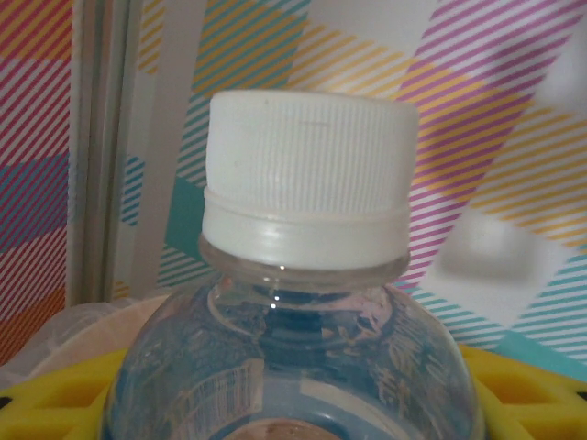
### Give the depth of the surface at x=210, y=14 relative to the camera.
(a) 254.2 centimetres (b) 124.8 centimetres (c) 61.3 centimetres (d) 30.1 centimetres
d

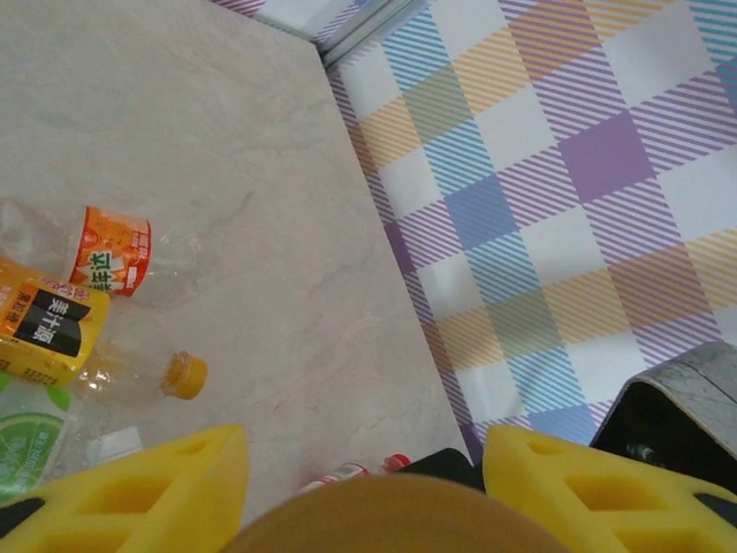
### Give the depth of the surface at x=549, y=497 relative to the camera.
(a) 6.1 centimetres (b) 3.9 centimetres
a

